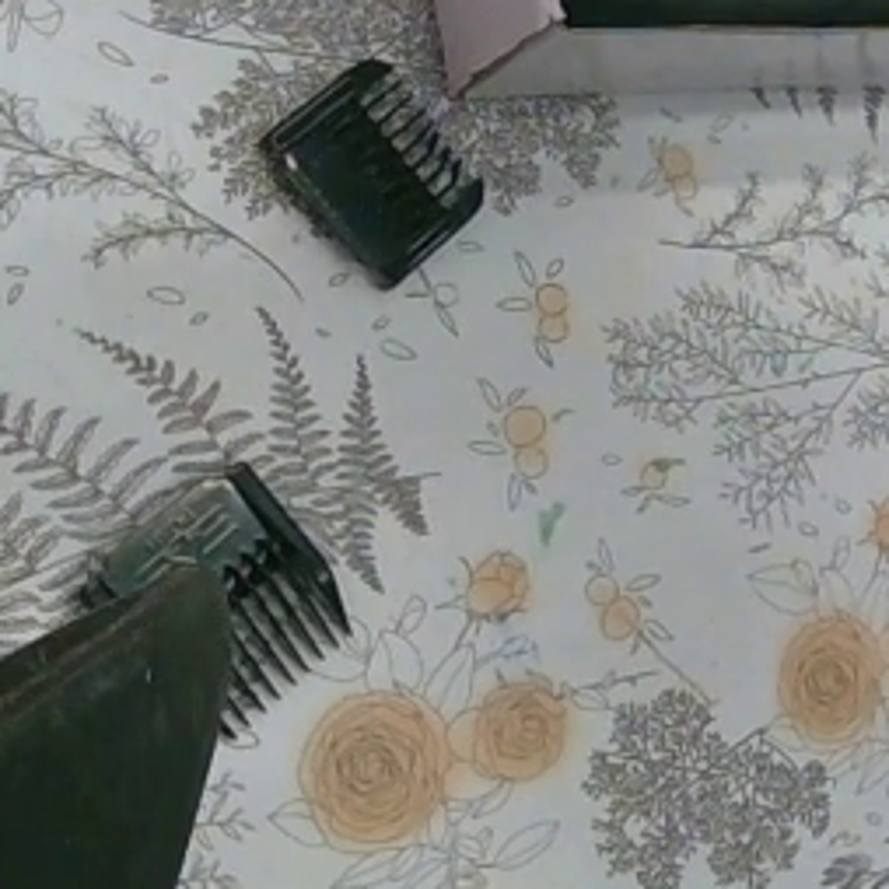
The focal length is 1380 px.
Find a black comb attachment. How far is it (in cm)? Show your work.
Location: (365, 166)
Edge pixels: (312, 99), (436, 247)
Size in pixels = √((436 − 312)² + (247 − 99)²) = 193 px
Real size ≈ 4.8 cm
Depth = focal length × real size / size in pixels = 1380 × 4.8 / 193 = 34.3 cm
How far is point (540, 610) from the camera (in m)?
0.377
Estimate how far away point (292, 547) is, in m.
0.334
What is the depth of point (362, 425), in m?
0.355
